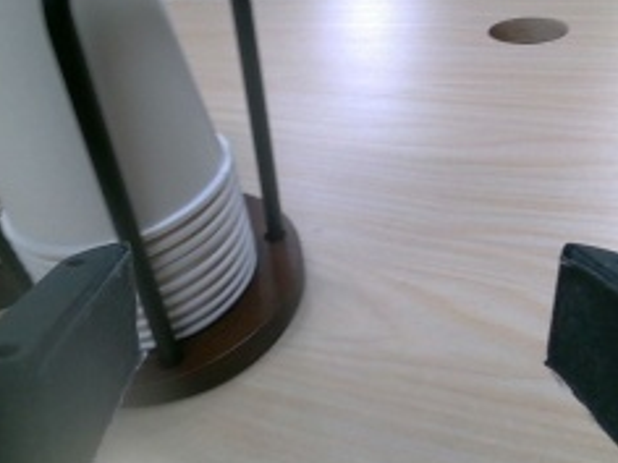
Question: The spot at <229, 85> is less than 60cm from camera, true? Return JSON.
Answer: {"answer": true}

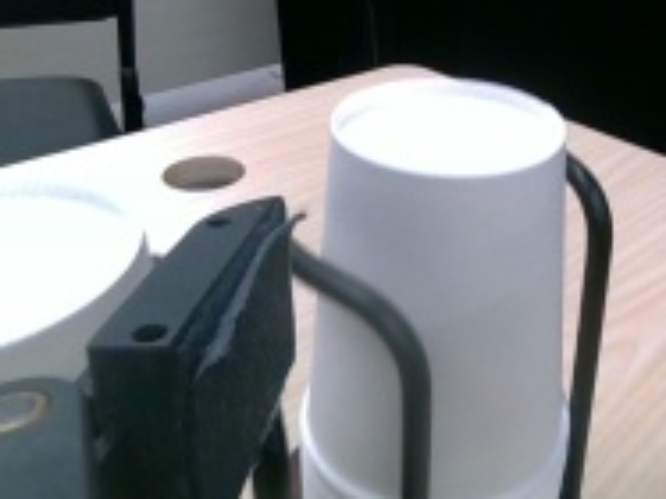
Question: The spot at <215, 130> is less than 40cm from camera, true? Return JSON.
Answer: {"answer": false}

